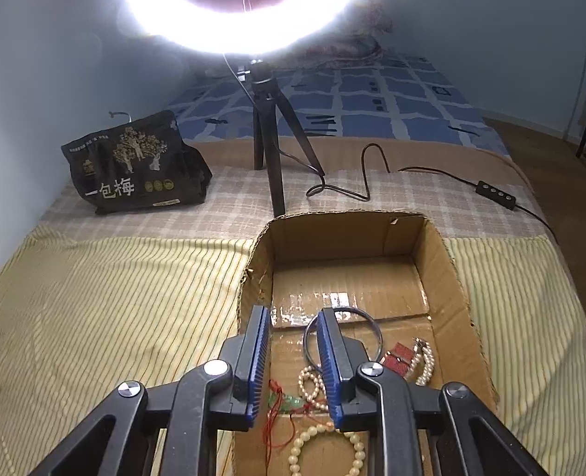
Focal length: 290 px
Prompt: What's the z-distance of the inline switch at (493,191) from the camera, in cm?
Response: Roughly 35.1 cm.

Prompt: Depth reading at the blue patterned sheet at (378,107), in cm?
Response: Roughly 63.8 cm.

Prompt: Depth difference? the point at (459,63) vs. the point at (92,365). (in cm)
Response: Roughly 89.6 cm.

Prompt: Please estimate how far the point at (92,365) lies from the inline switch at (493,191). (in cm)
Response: Roughly 58.6 cm.

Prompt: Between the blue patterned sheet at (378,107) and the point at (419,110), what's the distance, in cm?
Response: Roughly 10.9 cm.

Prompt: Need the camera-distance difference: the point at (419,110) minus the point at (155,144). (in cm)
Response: Roughly 27.6 cm.

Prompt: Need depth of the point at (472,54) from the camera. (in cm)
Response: Roughly 107.0 cm.

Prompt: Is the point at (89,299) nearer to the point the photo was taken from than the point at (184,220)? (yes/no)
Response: Yes.

